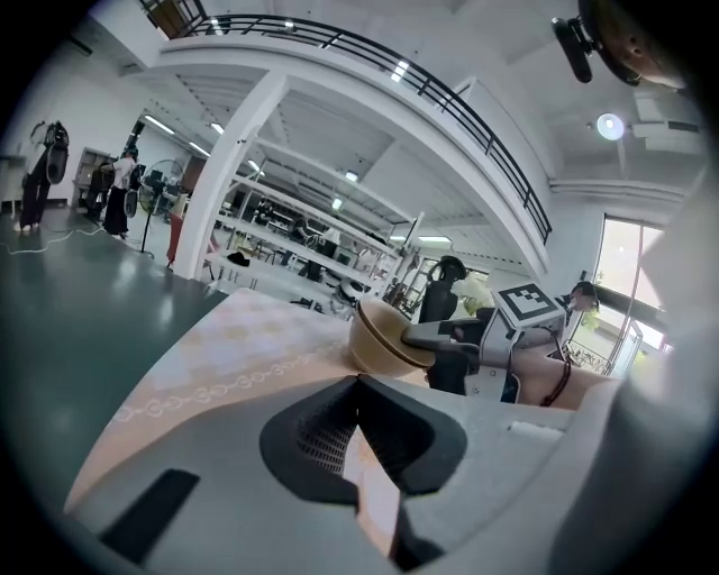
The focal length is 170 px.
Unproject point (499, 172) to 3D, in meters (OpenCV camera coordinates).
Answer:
(1.836, -1.512, 1.553)

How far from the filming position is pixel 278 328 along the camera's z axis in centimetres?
30.0

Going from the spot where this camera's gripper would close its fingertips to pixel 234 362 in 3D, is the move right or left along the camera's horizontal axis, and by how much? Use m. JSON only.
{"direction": "left", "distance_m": 0.165}

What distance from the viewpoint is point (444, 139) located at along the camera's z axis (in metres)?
1.407

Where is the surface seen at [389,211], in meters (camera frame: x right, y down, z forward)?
(0.374, -0.907, 1.870)

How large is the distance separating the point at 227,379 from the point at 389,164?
3.203 metres

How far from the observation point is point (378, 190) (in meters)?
3.490

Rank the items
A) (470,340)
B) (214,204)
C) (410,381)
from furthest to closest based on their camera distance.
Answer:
1. (214,204)
2. (410,381)
3. (470,340)

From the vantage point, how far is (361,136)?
2.020 metres

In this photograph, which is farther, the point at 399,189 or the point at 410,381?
the point at 399,189

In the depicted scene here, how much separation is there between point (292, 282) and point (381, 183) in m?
2.748

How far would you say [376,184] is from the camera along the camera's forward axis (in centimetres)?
327.4

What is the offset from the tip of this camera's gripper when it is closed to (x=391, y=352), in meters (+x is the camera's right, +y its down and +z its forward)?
(0.031, 0.020, 0.077)

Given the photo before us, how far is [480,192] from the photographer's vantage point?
1.676 metres

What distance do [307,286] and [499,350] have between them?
1974 millimetres

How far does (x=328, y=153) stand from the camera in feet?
9.152

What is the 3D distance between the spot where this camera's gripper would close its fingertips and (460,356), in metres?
0.128

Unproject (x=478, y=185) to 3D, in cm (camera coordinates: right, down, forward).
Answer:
(148.7, -127.4, 164.5)

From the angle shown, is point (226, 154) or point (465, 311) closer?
point (465, 311)

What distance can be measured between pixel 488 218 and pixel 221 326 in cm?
295.9

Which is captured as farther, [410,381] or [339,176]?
[339,176]

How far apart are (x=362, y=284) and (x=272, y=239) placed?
1126 millimetres

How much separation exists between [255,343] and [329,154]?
149.36 inches

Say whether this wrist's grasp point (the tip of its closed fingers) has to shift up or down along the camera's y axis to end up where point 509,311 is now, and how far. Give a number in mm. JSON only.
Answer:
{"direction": "up", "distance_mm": 30}

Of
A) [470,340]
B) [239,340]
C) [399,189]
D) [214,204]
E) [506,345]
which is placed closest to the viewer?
[506,345]

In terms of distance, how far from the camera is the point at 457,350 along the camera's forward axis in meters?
0.171

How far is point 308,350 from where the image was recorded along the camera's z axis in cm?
28.2
